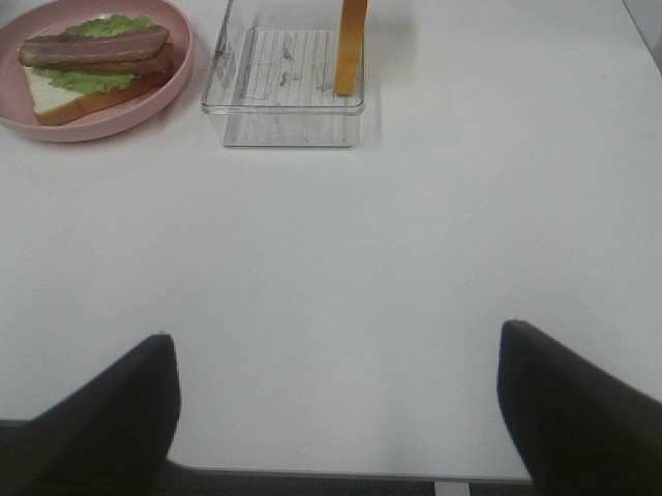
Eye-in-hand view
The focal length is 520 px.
The gripper-frame move from the fingertips to the sandwich is 8 inches left, 2 inches up and 15 inches forward.
You point straight at the cheese near (353, 21) after moving 1 inch right and 3 inches up.
To be level with the cheese near (353, 21), the gripper must still advance 14 inches.
